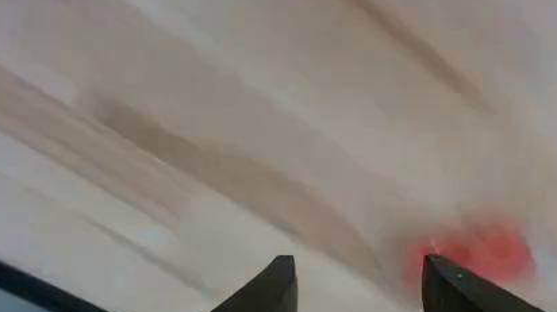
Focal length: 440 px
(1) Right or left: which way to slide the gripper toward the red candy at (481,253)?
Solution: right
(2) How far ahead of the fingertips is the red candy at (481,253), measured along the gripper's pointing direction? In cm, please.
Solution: 5.6
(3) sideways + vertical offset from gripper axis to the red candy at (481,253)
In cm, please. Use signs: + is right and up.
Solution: [4.9, -2.2]
